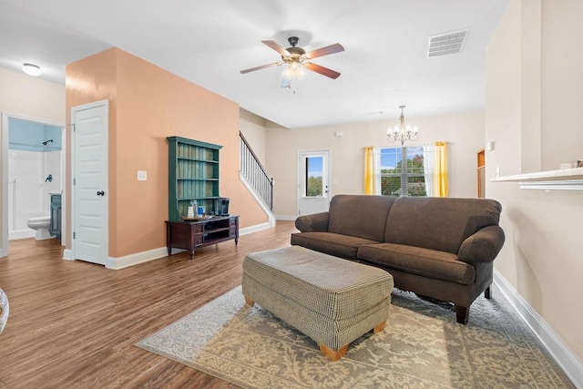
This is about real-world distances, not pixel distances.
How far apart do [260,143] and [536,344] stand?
25.9ft

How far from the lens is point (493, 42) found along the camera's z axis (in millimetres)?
3197

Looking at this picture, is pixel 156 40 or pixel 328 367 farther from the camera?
pixel 156 40

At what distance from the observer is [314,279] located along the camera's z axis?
181 cm

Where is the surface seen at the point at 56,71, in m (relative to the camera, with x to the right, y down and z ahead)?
(-3.69, -1.93, 4.32)

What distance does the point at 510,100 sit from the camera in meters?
2.57

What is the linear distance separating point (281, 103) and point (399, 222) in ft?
13.2

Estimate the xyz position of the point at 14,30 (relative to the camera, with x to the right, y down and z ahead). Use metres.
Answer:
(-3.22, -1.90, 3.20)

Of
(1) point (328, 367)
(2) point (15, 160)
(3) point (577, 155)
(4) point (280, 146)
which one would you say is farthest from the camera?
(4) point (280, 146)

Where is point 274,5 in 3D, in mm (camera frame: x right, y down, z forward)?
(-169, -1901, 2768)

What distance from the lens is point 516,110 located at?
2387mm

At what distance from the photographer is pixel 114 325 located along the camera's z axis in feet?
6.79

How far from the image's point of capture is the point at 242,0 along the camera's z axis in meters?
2.69

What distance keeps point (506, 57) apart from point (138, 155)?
14.6ft

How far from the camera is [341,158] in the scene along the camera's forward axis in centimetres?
798

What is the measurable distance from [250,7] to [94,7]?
5.16 ft

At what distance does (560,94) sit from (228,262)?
12.3 feet

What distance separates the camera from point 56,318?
2.18 metres

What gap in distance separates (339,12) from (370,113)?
4133 millimetres

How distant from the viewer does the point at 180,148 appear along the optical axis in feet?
14.3

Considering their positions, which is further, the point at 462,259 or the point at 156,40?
the point at 156,40

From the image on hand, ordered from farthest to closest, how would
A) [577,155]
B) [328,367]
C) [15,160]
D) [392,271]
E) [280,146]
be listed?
[280,146], [15,160], [392,271], [577,155], [328,367]

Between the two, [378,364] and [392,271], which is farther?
[392,271]
